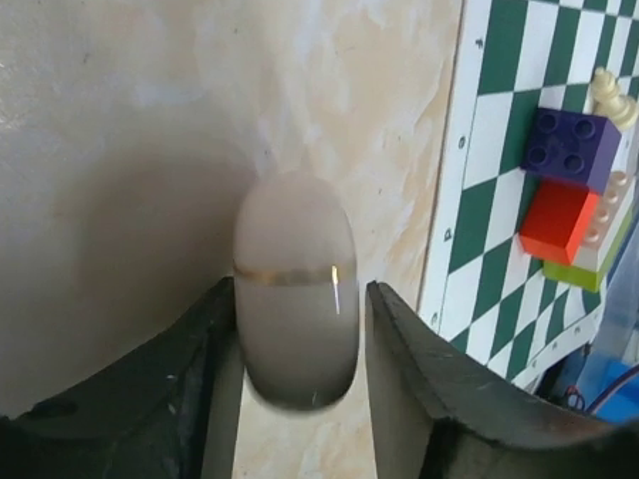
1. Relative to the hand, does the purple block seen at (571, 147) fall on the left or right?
Right, judging by the image.
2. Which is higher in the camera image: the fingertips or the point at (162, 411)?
The fingertips are higher in the camera image.
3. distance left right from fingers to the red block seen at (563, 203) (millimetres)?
Best guess: 135 millimetres to the right.
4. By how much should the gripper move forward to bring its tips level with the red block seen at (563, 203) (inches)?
5.0 inches along the approach axis.
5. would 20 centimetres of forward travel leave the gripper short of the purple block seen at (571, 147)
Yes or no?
no
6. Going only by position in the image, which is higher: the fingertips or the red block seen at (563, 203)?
The red block seen at (563, 203) is higher in the image.
